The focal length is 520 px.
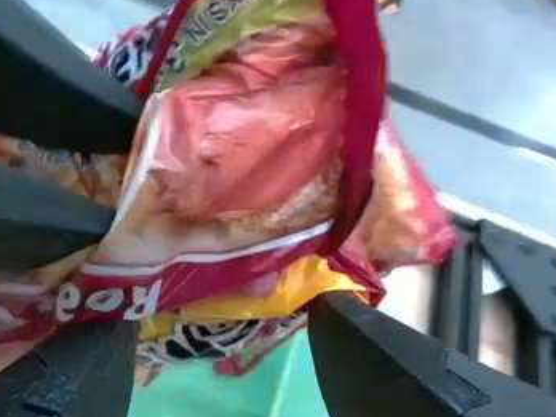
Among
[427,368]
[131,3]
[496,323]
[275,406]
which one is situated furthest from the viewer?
[131,3]

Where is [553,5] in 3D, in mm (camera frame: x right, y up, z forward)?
(1048, 784, 2251)

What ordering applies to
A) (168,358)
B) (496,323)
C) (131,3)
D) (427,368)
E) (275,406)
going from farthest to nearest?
(131,3), (496,323), (275,406), (168,358), (427,368)

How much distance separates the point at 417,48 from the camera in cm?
186.5

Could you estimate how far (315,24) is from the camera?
0.094m

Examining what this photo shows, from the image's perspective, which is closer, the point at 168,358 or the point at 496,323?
the point at 168,358

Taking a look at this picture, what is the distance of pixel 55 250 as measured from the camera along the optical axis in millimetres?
79

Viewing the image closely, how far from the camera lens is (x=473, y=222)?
305 millimetres

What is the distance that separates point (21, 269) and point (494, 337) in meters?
0.282

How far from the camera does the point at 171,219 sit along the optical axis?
8.6 centimetres

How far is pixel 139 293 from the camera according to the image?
8.6cm

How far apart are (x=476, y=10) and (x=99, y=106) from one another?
2.248 m

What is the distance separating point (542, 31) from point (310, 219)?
234.4 centimetres

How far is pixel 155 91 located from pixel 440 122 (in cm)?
170.3

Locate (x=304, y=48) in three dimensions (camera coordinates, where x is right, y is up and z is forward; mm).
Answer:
(4, 28, 94)

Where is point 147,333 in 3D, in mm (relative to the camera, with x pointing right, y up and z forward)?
(-25, -24, 98)

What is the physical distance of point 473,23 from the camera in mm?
2036

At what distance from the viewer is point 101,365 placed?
2.76 inches

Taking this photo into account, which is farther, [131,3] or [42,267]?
[131,3]

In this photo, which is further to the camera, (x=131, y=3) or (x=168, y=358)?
(x=131, y=3)

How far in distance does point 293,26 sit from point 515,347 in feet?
0.889

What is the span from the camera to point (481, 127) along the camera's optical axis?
68.77 inches

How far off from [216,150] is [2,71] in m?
0.037
